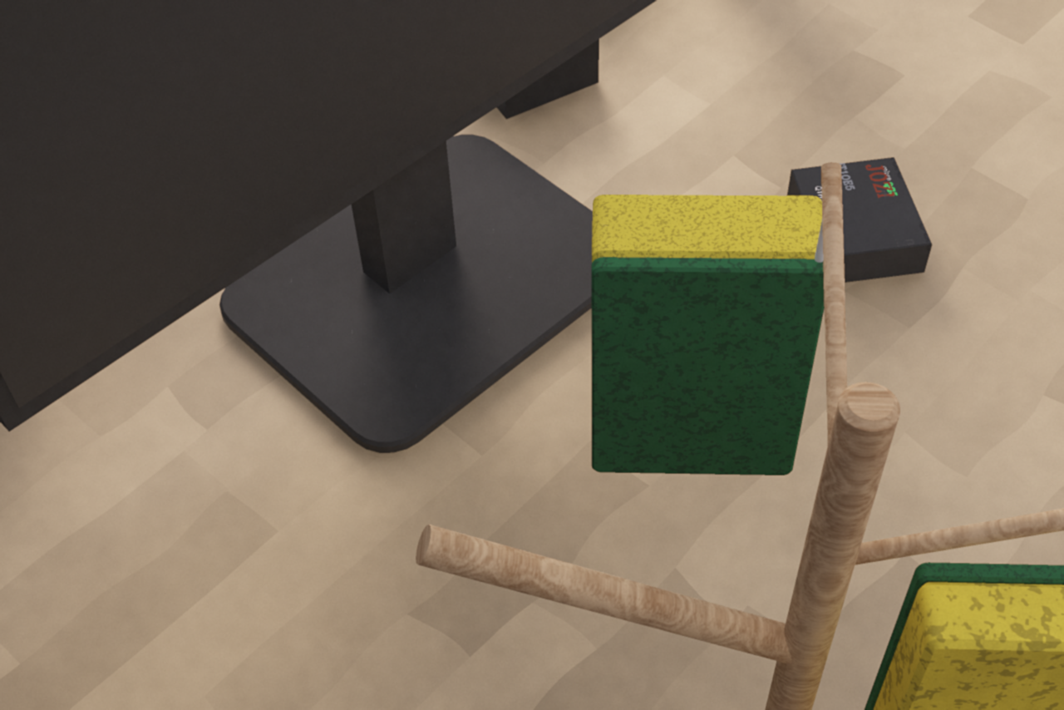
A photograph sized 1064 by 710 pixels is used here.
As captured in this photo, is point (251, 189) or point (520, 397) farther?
point (520, 397)

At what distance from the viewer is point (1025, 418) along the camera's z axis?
80.7 centimetres

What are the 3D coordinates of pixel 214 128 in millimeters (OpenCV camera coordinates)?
(-148, -106, 667)

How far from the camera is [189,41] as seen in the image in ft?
2.05

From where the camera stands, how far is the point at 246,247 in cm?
73.0

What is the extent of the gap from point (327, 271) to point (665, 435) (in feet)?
1.35

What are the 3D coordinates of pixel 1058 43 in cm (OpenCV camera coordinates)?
(37.3, -22.0, 100.8)

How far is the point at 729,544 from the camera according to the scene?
2.496 feet

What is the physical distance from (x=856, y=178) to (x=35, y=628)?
21.55 inches

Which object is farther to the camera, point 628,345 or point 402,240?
point 402,240

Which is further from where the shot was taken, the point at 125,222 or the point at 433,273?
the point at 433,273

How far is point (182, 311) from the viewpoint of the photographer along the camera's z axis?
72.3 centimetres

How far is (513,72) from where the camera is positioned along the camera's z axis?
81.0cm

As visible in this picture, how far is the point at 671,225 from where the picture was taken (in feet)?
1.50

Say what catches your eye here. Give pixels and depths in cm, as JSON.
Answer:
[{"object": "monitor", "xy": [261, 155], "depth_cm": 69.9}]

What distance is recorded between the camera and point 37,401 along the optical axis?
2.248 ft

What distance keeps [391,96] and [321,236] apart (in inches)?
6.82

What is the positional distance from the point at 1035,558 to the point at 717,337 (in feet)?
1.20
